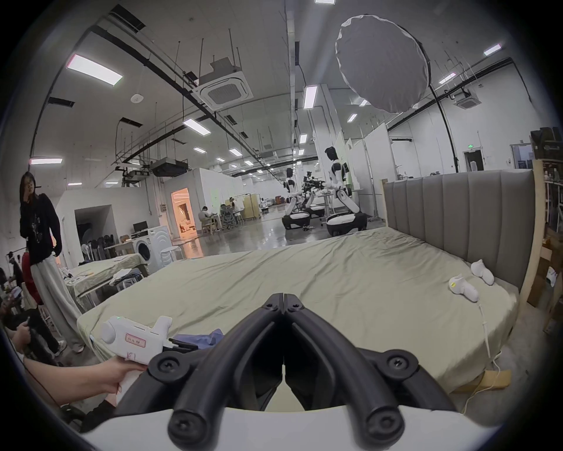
Q1. Tell which is farther away: the spot at <218, 83> or the spot at <295, 189>.
A1. the spot at <295, 189>

Q2. Tell which is farther away: the spot at <175, 162> or the spot at <309, 217>.
A2. the spot at <175, 162>

Q3. Tell which is farther away: the spot at <330, 124> or the spot at <198, 178>.
A3. the spot at <198, 178>

Q4. How far does the spot at <218, 83> sit from the spot at <163, 111>, in centimeters?
A4. 430 centimetres

Q5. I want to know how far the spot at <163, 111> is from the camera. I need it in centimeters.
A5. 435 centimetres

Q6. How far is the spot at <175, 162> away from the spot at <198, 178>, in centimeters?
A6. 133 centimetres

Q7. Not the pixel distance, the real one: how far is the spot at <309, 217> from the spot at <330, 124>, in centimeters?
A7. 428 centimetres

